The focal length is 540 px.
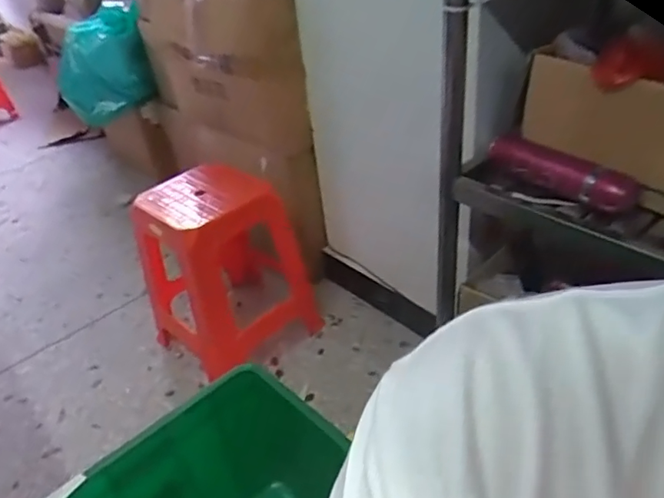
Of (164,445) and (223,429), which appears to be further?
(223,429)

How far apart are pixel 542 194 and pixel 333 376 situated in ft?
2.557

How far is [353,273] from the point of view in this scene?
1675 mm

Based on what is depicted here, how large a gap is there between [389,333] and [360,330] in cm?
8.5

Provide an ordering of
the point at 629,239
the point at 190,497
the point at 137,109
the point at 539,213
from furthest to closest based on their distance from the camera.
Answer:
1. the point at 137,109
2. the point at 190,497
3. the point at 539,213
4. the point at 629,239

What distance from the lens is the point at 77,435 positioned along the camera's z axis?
1374mm

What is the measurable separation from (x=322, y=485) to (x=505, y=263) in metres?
0.627

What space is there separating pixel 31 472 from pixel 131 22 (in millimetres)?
1639

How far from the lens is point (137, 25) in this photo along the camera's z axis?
2.097 m

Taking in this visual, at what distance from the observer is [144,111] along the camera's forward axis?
234.1 cm

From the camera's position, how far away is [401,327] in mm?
1568

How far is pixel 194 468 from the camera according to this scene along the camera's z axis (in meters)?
1.024

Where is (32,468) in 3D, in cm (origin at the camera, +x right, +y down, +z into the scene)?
(-71.8, 52.6, 128.5)

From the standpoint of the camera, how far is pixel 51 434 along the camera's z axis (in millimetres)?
1365

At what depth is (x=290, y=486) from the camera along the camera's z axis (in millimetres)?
1170

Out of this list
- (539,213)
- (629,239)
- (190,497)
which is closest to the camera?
(629,239)

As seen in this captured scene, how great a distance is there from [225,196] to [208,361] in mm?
459

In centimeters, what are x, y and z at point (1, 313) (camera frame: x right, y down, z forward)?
(-113.6, 22.4, 184.3)

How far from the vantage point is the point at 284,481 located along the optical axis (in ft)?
3.822

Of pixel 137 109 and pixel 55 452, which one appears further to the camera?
pixel 137 109

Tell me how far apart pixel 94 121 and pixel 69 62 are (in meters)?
0.294

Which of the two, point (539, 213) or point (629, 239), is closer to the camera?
point (629, 239)

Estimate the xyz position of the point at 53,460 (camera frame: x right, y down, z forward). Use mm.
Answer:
(-677, 515, 1303)
